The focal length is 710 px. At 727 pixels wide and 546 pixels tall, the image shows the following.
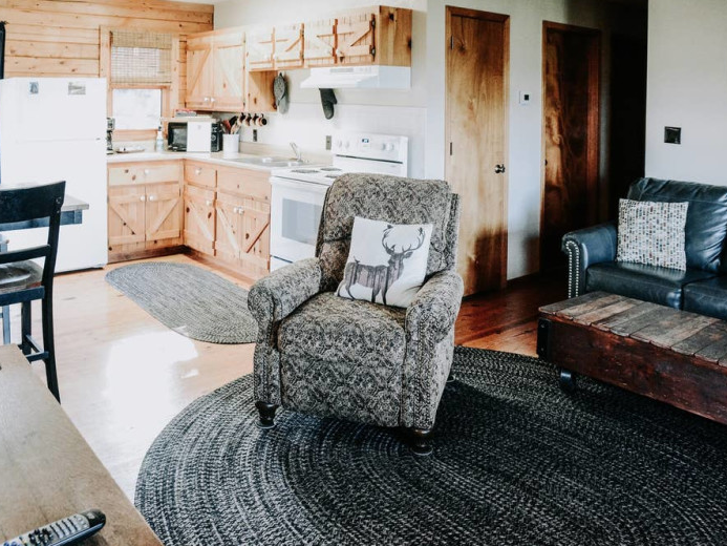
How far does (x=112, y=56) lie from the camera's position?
6.35 meters

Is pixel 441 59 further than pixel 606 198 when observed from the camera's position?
No

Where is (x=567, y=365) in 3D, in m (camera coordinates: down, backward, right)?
(0.43, -3.31, 0.94)

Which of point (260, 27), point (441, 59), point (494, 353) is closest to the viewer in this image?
point (494, 353)

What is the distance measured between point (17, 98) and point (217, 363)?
9.59 ft

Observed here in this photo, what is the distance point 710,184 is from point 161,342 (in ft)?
11.1

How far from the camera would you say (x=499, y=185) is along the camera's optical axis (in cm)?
527

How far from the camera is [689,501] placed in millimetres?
2471

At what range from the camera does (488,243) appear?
526 centimetres

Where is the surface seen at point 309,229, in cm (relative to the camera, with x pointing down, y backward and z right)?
(-30, -492, -37)

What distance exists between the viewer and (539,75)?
213 inches

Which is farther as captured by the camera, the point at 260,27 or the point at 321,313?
the point at 260,27

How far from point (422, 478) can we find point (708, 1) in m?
3.38

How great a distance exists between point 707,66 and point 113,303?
407 cm

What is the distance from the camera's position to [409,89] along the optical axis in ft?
15.5

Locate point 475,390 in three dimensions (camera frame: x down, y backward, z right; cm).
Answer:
(56, -344, 54)

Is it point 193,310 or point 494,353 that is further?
point 193,310

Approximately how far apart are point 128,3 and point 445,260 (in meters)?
4.59

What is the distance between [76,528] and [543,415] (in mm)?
2342

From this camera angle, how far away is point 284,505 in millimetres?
2389

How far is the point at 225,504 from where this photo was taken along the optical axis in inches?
94.2

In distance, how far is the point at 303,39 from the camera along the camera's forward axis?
5026 millimetres

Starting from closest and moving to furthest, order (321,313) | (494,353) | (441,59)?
(321,313)
(494,353)
(441,59)
